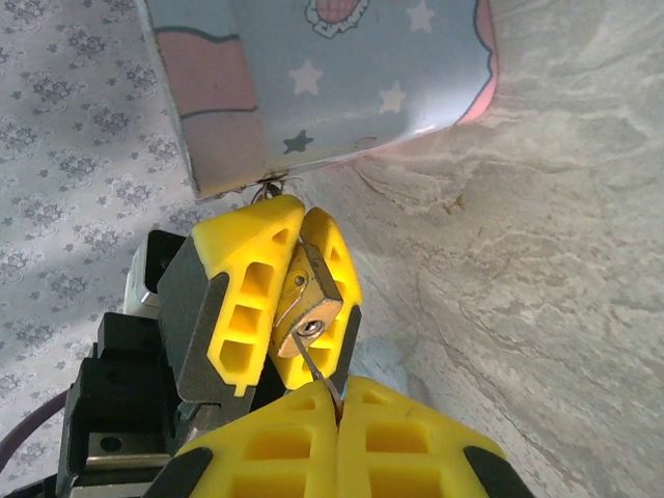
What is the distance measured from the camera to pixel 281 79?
0.080 meters

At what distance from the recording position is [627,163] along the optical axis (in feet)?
0.242

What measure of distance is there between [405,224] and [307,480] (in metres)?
0.118

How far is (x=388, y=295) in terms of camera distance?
0.652 feet

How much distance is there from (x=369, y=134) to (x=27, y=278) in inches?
27.68

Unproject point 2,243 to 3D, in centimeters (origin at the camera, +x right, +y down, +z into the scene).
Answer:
(-49.1, -0.9, 59.5)

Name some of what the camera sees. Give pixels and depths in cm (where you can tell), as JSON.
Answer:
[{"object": "small brass padlock", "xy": [303, 299], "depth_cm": 12.6}, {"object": "pastel tin", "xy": [332, 73], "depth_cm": 8.3}, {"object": "thin silvery key", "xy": [317, 374]}]

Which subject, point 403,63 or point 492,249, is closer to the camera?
point 403,63

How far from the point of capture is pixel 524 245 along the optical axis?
0.104 meters

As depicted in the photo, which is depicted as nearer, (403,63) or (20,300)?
(403,63)

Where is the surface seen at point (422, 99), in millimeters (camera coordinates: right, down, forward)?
(20, -34, 91)

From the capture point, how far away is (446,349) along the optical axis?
158mm

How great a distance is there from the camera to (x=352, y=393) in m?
0.083

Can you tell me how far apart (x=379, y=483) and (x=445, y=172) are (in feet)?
0.309

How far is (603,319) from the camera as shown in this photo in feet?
0.288

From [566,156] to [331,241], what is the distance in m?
0.077

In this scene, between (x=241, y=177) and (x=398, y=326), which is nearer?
(x=241, y=177)

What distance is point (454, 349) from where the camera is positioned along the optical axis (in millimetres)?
152
